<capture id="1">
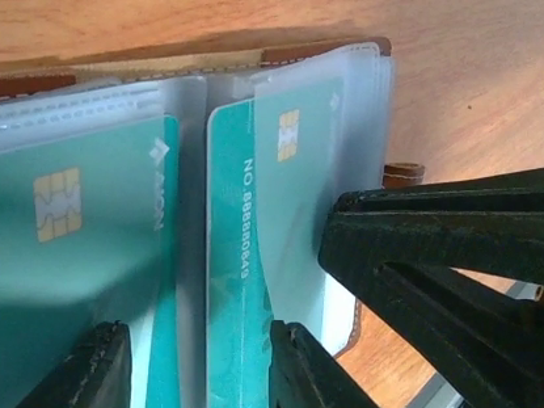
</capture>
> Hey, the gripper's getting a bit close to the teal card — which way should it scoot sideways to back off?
Right
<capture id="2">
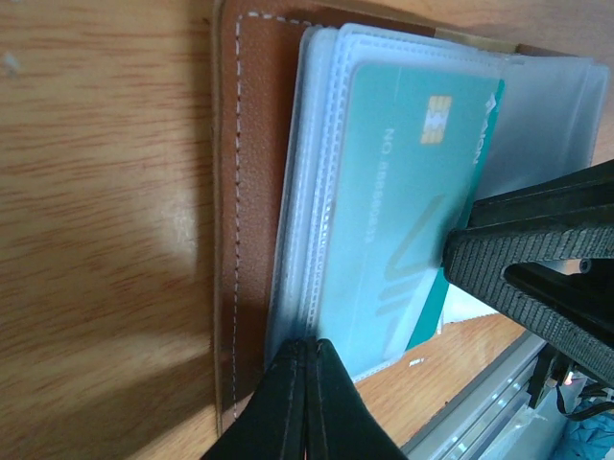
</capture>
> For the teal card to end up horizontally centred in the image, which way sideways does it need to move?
Left
